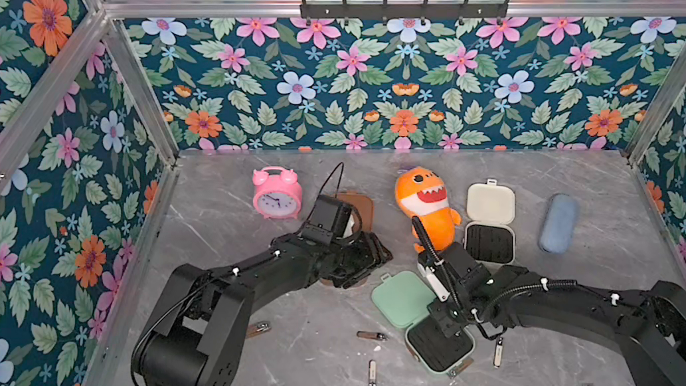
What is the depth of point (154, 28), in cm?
99.0
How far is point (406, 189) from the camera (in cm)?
103.8
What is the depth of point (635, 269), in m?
1.021
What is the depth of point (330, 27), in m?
1.003
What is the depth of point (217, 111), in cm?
116.5
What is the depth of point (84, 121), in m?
0.933
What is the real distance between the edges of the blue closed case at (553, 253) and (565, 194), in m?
0.165
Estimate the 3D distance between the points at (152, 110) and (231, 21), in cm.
31.4
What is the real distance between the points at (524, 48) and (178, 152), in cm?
88.3
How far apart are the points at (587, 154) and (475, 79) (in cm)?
36.7
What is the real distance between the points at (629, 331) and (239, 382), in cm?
65.9
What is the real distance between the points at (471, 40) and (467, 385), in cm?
68.5
